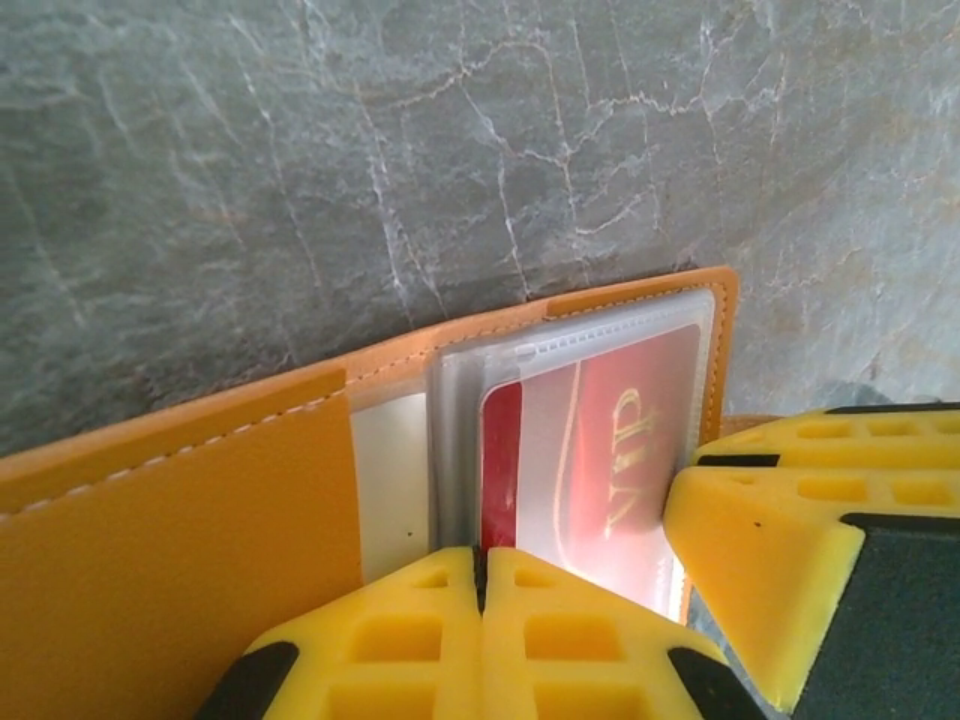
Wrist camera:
> Someone sees this photo directly on a screen. Which half, left or right, should they look at to find the wallet at (168, 533)?
left
> Hit the wallet at (168, 533) from its right side, as seen in the image: would it move toward the picture's middle?
no
